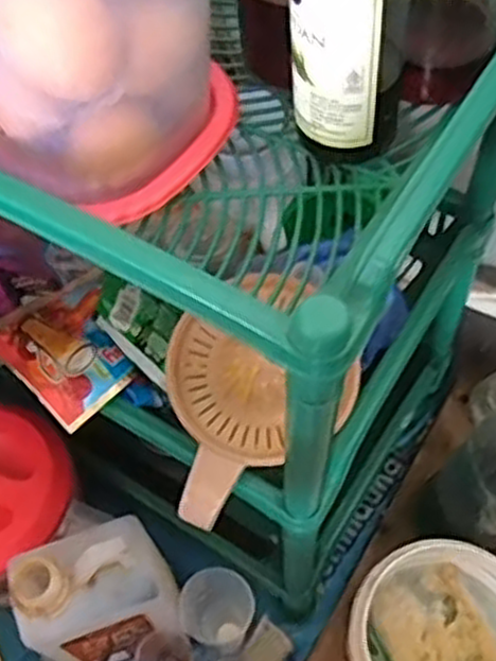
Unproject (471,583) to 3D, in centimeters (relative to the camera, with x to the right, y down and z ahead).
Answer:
(16.5, 18.8, 60.2)

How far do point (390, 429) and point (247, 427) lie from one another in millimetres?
234

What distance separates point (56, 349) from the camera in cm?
49.5

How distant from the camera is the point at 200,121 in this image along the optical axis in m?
0.411

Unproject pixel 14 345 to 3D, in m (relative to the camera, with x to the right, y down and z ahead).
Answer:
(-0.140, 0.009, 0.484)

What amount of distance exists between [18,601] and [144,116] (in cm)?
31.4

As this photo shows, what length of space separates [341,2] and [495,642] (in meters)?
0.464

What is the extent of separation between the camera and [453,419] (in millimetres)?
754

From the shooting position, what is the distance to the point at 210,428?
481 mm

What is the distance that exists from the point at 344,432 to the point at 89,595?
203mm

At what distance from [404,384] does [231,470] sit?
0.273m

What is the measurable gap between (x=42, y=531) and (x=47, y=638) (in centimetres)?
9.0

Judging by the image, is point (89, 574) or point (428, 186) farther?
point (89, 574)

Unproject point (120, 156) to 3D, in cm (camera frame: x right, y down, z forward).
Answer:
(-6.0, -8.1, 37.9)

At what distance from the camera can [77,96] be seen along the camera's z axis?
33.5 cm

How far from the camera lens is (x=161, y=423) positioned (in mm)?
501

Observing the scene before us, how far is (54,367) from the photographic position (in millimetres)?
485

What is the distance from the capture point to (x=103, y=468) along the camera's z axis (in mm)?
673

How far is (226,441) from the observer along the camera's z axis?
1.561ft
